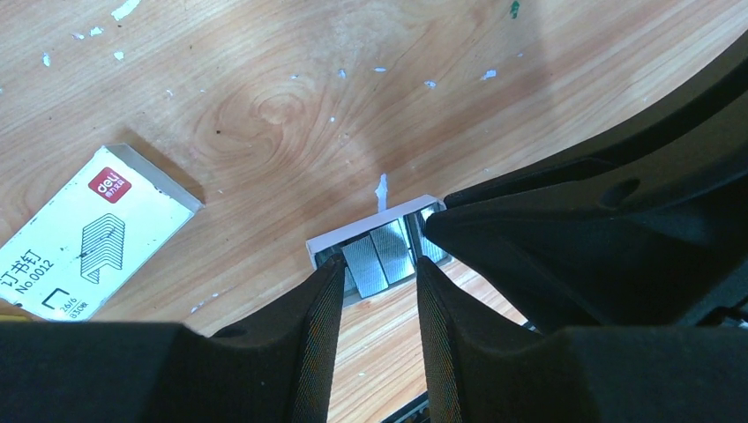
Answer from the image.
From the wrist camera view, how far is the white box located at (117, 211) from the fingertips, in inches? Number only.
3.5
